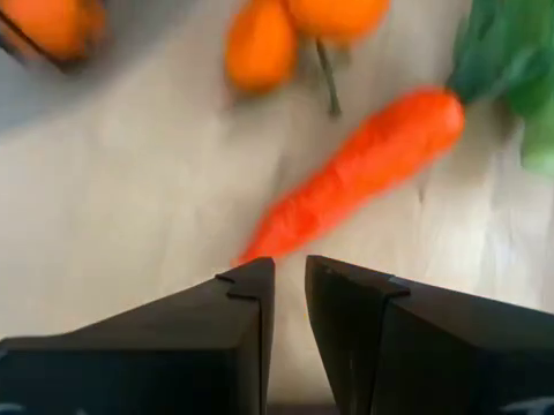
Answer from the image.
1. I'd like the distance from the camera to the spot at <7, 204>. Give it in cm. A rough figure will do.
17 centimetres
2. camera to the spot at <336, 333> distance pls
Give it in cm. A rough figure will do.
8 centimetres
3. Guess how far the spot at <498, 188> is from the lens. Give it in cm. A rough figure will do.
26 centimetres
